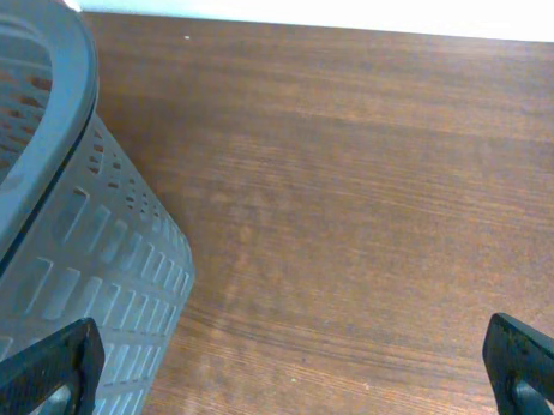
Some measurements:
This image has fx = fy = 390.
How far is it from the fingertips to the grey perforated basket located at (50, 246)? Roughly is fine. 0.14 metres
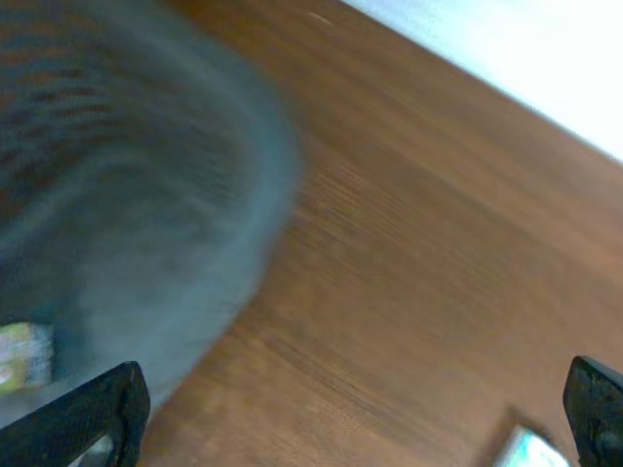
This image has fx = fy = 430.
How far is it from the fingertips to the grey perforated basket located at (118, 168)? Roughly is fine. 0.44 metres
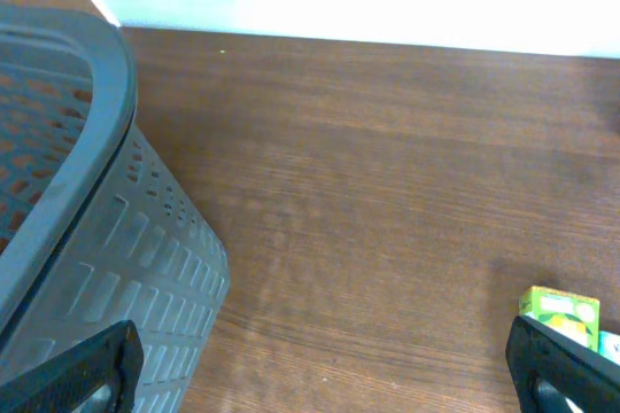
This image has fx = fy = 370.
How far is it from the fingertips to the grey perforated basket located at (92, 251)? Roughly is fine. 0.14 metres
